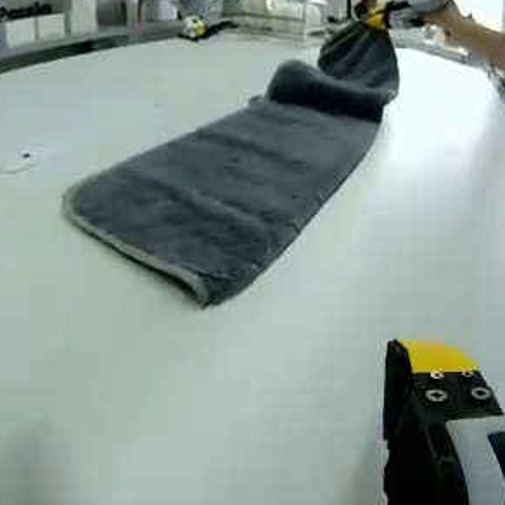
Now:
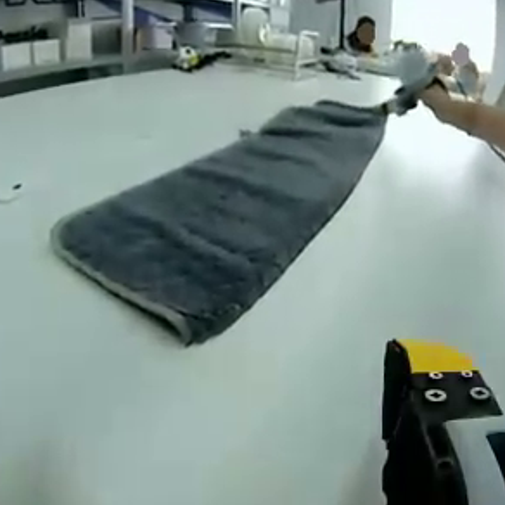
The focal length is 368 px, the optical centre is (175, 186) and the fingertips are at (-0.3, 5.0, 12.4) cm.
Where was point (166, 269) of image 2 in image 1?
[181, 230]
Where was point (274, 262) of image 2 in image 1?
[289, 222]
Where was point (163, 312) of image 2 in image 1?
[179, 272]
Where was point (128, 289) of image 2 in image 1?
[143, 252]
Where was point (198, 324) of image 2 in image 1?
[214, 284]
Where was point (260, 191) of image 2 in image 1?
[272, 153]
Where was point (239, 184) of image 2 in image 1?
[251, 147]
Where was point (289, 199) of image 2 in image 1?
[302, 162]
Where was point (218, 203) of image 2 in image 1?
[231, 165]
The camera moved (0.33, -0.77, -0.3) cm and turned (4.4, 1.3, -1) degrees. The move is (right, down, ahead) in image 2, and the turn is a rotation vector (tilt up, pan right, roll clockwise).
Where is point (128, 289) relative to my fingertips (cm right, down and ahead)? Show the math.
Same point in image 1: (143, 252)
Lens distortion: small
Corrected for the turn = (143, 252) rotated by (-4.4, -1.3, 1) degrees = (133, 281)
Shift in y = 281 − 289 = -8 px, too small to triangulate
Estimated depth ≈ 22.9 cm
Right of the camera ≈ -3.0 cm
Down from the camera ≈ 6.7 cm
Offset = (right, down, depth) − fingertips = (-3.0, 6.7, 22.9) − (-0.3, 5.0, 12.4) = (-2.7, 1.7, 10.5) cm
Between the fingers? no
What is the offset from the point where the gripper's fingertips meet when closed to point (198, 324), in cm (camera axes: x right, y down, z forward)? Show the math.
Same point in image 1: (214, 284)
Lens distortion: small
Corrected for the turn = (214, 284) rotated by (-4.4, -1.3, 1) degrees = (204, 315)
Shift in y = 315 − 324 = -9 px, too small to triangulate
Estimated depth ≈ 20.0 cm
Right of the camera ≈ 1.3 cm
Down from the camera ≈ 7.9 cm
Offset = (right, down, depth) − fingertips = (1.3, 7.9, 20.0) − (-0.3, 5.0, 12.4) = (1.6, 2.9, 7.6) cm
Between the fingers? no
